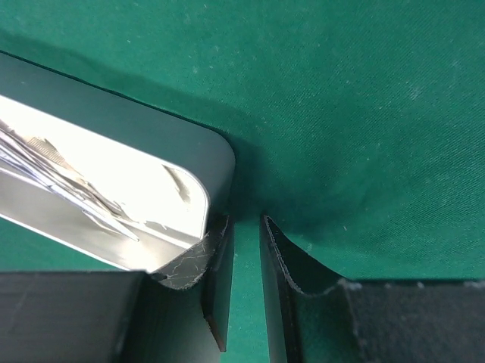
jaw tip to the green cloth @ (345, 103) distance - 8 cm.
